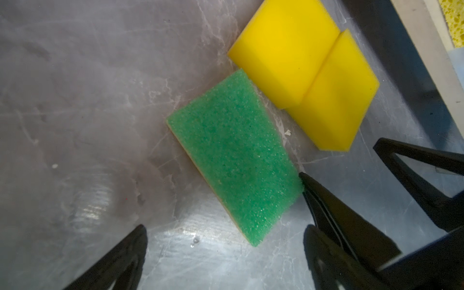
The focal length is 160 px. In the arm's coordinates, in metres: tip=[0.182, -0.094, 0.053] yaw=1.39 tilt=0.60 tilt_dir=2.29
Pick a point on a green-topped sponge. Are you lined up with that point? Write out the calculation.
Green-topped sponge: pixel (233, 155)
Where the gripper would land if lowered straight down: (203, 207)
Offset right in the image: about 0.016 m
Offset up in the image: about 0.042 m
Image right, in the arm's axes = (cos(yaw), sin(yaw)) = (cos(1.39), sin(1.39)) = (0.180, 0.984)
Image up, in the arm's axes = (-sin(yaw), cos(yaw)) = (-0.984, 0.180)
Move = offset right * image right + offset up * image up = 0.016 * (0.180, 0.984) + 0.042 * (-0.984, 0.180) = (-0.038, 0.023) m
New position = tip + move = (0.182, -0.094) + (-0.038, 0.023) = (0.144, -0.071) m
Length of the move = sqrt((-0.038)^2 + 0.023^2) = 0.044 m
Lined up (within 0.02 m)? 0.044 >= 0.02, so no
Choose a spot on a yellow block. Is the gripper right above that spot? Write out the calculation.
Yellow block: pixel (281, 50)
Where the gripper would land if lowered straight down: (203, 207)
Offset right in the image: about 0.057 m
Offset up in the image: about 0.119 m
Image right, in the arm's axes = (cos(yaw), sin(yaw)) = (cos(1.39), sin(1.39)) = (0.180, 0.984)
Image up, in the arm's axes = (-sin(yaw), cos(yaw)) = (-0.984, 0.180)
Move = offset right * image right + offset up * image up = 0.057 * (0.180, 0.984) + 0.119 * (-0.984, 0.180) = (-0.107, 0.078) m
New position = tip + move = (0.182, -0.094) + (-0.107, 0.078) = (0.075, -0.016) m
Length of the move = sqrt((-0.107)^2 + 0.078^2) = 0.132 m
Lined up (within 0.02 m)? 0.132 >= 0.02, so no
